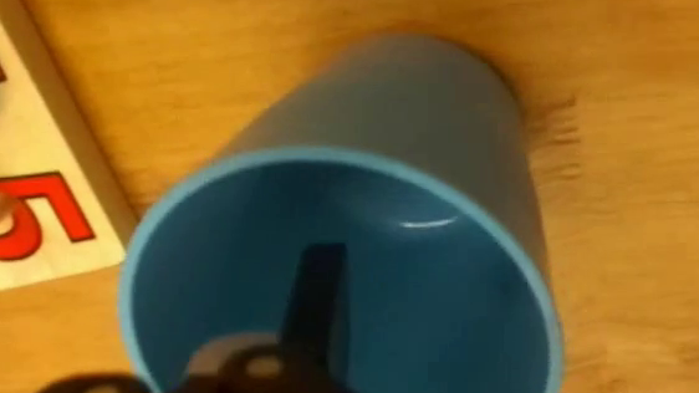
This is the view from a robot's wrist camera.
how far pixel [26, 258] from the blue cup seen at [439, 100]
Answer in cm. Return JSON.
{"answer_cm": 14.0}
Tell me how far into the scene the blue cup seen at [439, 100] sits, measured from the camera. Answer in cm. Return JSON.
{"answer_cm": 16.6}
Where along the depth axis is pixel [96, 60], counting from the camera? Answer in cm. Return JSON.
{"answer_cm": 23.4}
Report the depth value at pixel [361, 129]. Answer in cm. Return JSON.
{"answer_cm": 14.2}
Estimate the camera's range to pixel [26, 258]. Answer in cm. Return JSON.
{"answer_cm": 25.5}
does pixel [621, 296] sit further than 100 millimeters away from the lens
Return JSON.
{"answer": true}
